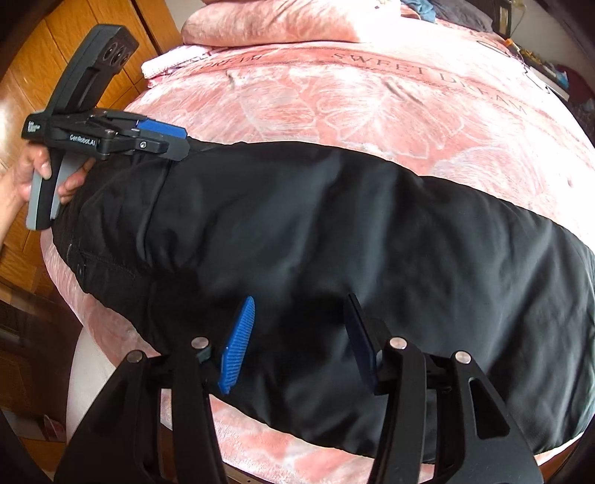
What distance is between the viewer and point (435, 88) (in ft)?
0.821

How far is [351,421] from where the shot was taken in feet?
0.305

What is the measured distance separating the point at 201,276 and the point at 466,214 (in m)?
0.187

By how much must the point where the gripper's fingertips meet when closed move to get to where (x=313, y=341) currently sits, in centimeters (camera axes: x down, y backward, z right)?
(1.7, 1.1, 0.7)

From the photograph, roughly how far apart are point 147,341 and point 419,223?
0.710ft

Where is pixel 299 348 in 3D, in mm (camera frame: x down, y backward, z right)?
(58, -118, 0)

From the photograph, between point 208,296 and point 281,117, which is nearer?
point 208,296

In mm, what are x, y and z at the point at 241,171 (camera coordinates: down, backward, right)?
(-54, -158, -42)

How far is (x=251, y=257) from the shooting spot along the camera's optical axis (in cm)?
14.2

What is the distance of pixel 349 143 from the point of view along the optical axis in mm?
214

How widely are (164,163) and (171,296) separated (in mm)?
121

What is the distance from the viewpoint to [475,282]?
111 mm

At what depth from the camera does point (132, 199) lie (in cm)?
17.2

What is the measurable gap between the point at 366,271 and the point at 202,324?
0.353 ft

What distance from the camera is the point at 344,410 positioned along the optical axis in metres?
0.097

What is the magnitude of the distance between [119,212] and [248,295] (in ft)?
0.544

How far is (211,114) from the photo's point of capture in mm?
292

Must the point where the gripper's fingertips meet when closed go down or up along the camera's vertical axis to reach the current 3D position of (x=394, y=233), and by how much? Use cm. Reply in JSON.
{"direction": "up", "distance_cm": 4.4}

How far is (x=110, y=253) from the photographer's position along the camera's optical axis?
17.6cm

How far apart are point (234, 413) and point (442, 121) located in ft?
1.191

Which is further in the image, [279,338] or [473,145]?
[473,145]

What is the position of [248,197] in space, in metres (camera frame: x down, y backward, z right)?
(-0.032, -0.153, -0.035)

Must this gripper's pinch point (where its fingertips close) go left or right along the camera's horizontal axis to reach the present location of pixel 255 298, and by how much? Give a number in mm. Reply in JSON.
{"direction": "left", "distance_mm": 27}

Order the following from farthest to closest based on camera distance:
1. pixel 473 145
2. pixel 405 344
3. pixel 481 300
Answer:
1. pixel 473 145
2. pixel 481 300
3. pixel 405 344

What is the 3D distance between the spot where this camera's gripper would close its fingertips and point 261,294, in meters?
0.025

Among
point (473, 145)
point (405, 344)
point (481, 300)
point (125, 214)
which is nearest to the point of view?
point (405, 344)

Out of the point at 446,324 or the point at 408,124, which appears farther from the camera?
the point at 408,124
